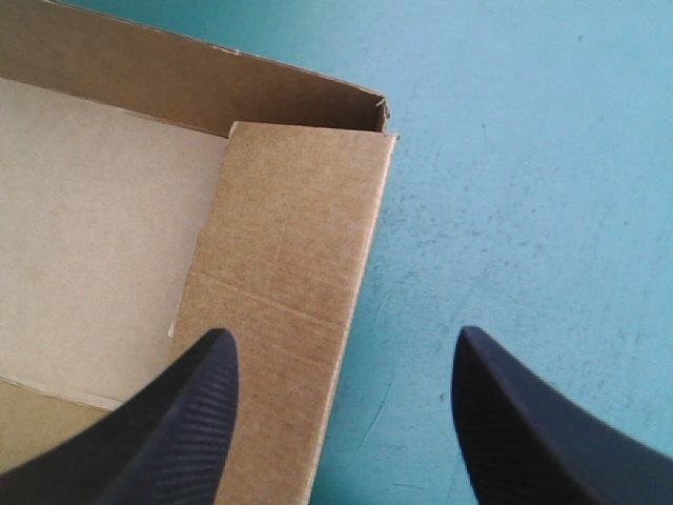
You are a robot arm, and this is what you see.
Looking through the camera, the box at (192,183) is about 32.6 centimetres away.
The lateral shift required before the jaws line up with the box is 9.1 centimetres left.
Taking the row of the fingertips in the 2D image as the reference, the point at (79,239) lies above it.
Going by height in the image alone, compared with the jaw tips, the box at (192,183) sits higher.
